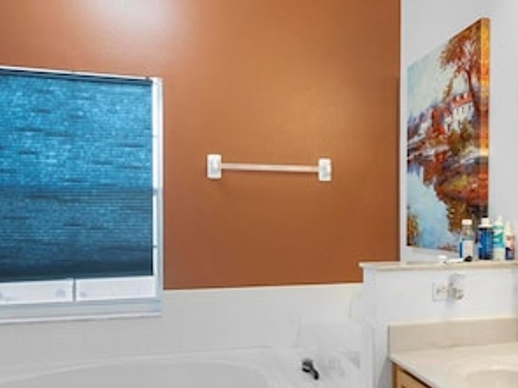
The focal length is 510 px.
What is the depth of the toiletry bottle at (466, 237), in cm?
217.8
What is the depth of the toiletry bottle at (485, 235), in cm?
202.0
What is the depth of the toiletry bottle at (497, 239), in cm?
199.6
